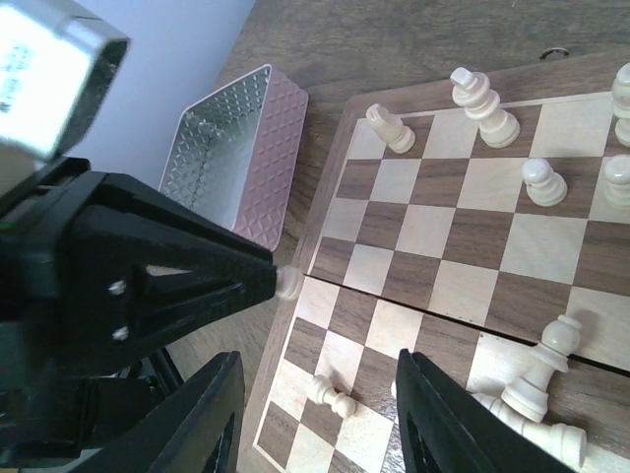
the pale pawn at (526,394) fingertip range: 10cm
